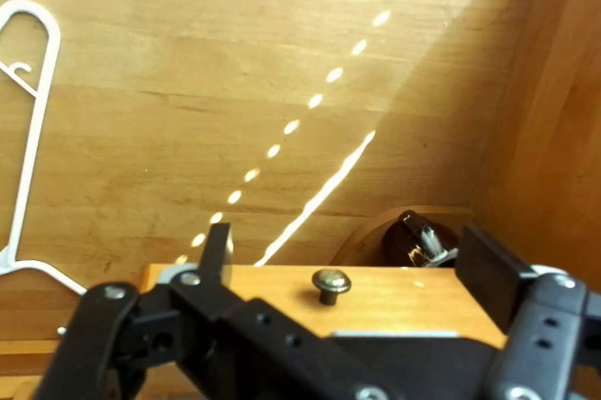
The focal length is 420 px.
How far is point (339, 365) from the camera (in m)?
0.075
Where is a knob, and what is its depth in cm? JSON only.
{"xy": [331, 280], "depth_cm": 22.9}
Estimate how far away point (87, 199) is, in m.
0.393
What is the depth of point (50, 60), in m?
0.338
